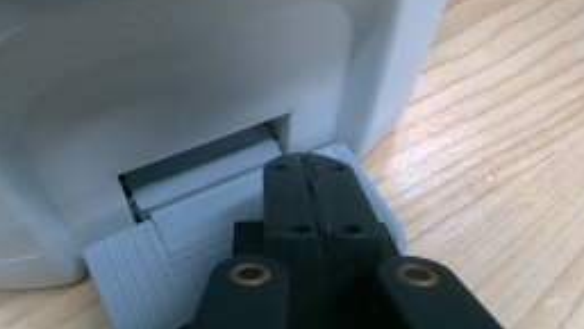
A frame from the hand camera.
Input: closer one? point (403, 169) / point (205, 262)
Answer in a sentence.
Output: From the camera's viewpoint, the closer of point (403, 169) and point (205, 262) is point (205, 262).
Input: How far is point (205, 262) from point (276, 259)? Answer in a sentence.
Output: Measured point to point, point (205, 262) and point (276, 259) are 2.0 centimeters apart.
Input: Which of these two is further from the camera: point (507, 277), point (276, 259)? Answer in a sentence.
Output: Looking at point (507, 277) and point (276, 259), the one further back is point (507, 277).
Input: how far away is point (444, 148) from the camera in this shot
Answer in a sentence.
Output: In camera coordinates, point (444, 148) has a depth of 15.0 centimeters.
Input: How far off is point (230, 175) from whoever took this picture? Answer in a sentence.
Output: Point (230, 175) is at a depth of 11.2 centimeters.
Input: What's the z-distance of point (362, 300) from the camera? Answer in a sentence.
Output: Measured from the camera, point (362, 300) is 7.7 centimeters away.
